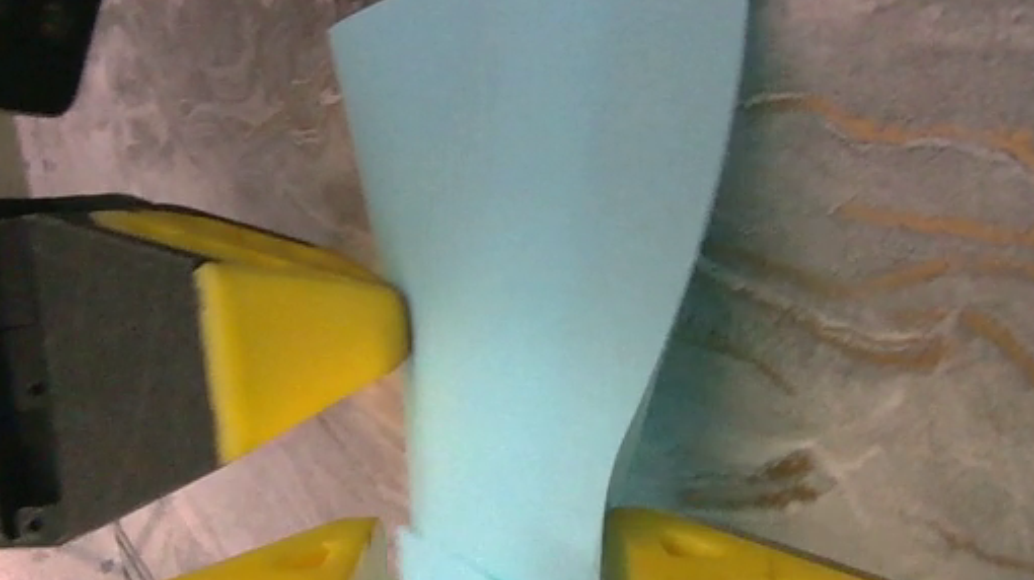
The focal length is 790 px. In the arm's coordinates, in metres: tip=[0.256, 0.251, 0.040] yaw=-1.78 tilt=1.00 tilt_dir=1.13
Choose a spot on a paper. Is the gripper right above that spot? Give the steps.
Paper: pixel (540, 96)
Where the gripper would land: (654, 482)
Offset right in the image ≈ -0.022 m
Offset up in the image ≈ 0.051 m
Image right, in the arm's axes = (cos(yaw), sin(yaw)) = (cos(-1.78), sin(-1.78)) = (-0.208, -0.978)
Image up, in the arm's axes = (-sin(yaw), cos(yaw)) = (0.978, -0.208)
Move = offset right × image right + offset up × image up = -0.022 × (-0.208, -0.978) + 0.051 × (0.978, -0.208) = (0.054, 0.011) m
New position = tip + move = (0.256, 0.251) + (0.054, 0.011) = (0.310, 0.262) m
Length of the move = √(0.054² + 0.011²) = 0.055 m
Lined up (within 0.02 m)? 0.055 ≥ 0.02, so no
